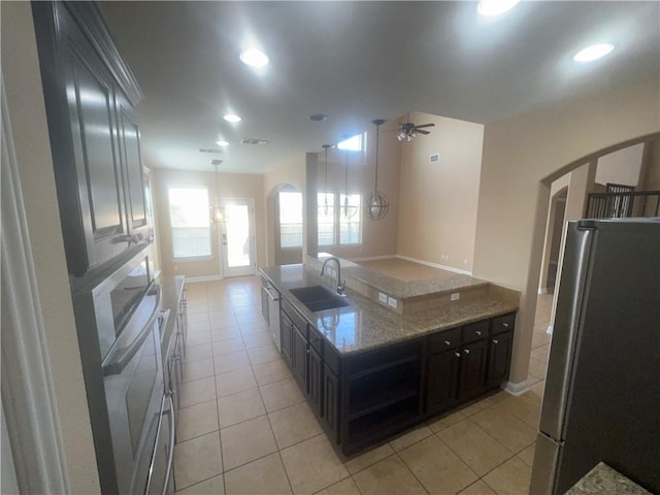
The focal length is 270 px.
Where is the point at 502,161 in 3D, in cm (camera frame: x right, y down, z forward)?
(167, -83, 260)

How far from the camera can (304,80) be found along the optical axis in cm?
184

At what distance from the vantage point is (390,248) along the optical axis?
9.27 meters

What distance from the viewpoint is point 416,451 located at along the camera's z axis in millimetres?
2025

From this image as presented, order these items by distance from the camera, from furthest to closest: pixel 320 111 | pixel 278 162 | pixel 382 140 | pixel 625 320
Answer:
pixel 382 140 > pixel 278 162 > pixel 320 111 > pixel 625 320

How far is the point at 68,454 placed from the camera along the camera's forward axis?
682 mm

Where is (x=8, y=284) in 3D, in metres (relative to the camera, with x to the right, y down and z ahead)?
(-0.57, 0.07, 0.48)

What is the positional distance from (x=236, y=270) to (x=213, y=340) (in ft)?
11.4

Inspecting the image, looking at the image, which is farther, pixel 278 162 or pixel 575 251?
pixel 278 162

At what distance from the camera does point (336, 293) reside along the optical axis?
2.90 metres

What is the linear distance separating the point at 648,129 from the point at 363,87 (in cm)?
182

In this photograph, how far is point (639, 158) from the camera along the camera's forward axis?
4.98 m

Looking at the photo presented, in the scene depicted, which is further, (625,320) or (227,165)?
(227,165)

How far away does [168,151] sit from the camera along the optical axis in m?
4.10

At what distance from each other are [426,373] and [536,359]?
2.06 m

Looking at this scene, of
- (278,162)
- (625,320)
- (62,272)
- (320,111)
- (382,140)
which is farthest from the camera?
(382,140)

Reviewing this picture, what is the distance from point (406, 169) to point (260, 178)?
4729 mm

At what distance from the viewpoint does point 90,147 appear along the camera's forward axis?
2.62 feet

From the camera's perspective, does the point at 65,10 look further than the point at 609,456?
No

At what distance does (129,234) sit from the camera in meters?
1.09

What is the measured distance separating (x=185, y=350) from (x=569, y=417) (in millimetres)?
3517

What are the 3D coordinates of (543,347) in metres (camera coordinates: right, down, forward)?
(2.80, 1.30, 3.53)

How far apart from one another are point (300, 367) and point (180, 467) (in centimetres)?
108
